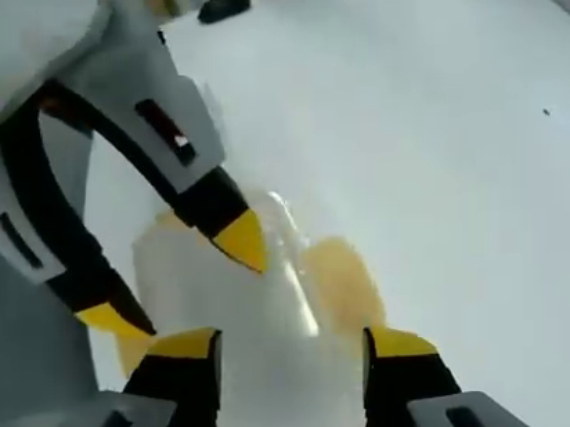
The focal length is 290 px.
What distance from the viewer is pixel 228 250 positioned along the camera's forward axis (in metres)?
0.124

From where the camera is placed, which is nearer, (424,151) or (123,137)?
(123,137)

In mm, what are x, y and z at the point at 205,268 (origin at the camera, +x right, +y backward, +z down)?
(-67, -241, 48)

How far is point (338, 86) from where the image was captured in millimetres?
311

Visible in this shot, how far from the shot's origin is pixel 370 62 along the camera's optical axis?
0.322m

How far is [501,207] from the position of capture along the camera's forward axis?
0.219 metres

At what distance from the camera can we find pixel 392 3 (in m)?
0.394

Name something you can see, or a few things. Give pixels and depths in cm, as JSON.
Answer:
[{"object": "container", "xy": [258, 362], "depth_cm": 20.2}, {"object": "latch", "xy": [343, 279], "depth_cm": 22.0}]

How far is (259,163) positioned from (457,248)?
0.196 meters

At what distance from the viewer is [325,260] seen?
22.9cm

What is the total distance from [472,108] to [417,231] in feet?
0.580

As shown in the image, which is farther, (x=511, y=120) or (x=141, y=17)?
(x=511, y=120)

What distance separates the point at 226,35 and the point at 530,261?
0.503 meters

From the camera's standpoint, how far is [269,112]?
30.6 cm

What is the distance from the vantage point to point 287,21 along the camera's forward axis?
1.295 feet

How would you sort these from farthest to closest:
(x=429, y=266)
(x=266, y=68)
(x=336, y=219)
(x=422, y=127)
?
(x=266, y=68)
(x=422, y=127)
(x=336, y=219)
(x=429, y=266)

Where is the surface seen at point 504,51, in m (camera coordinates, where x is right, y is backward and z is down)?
(0.346, -0.311, -0.246)

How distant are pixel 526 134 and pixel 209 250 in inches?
14.37
